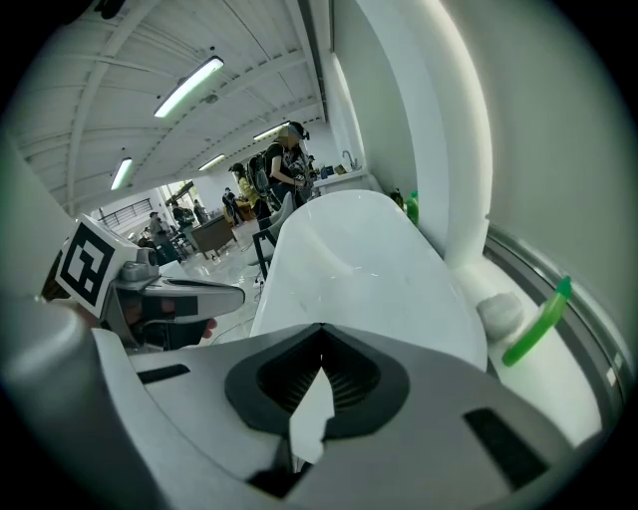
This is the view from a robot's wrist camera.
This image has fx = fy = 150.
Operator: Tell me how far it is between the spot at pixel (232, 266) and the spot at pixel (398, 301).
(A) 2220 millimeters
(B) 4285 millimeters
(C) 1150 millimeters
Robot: A
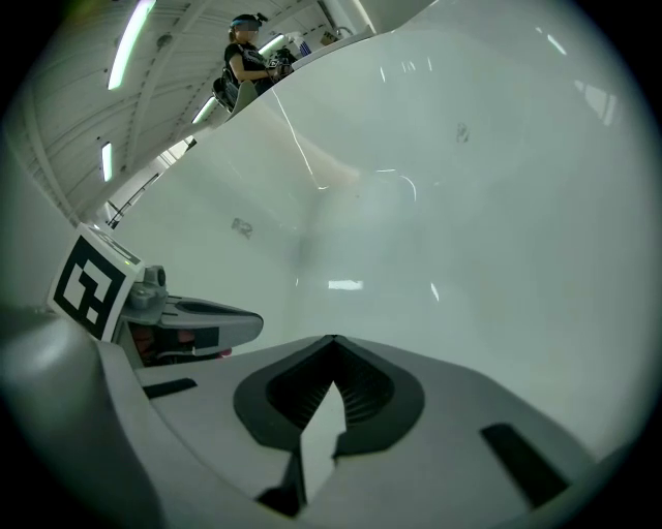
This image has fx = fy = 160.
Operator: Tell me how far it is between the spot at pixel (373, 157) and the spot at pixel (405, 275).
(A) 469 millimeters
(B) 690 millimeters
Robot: A
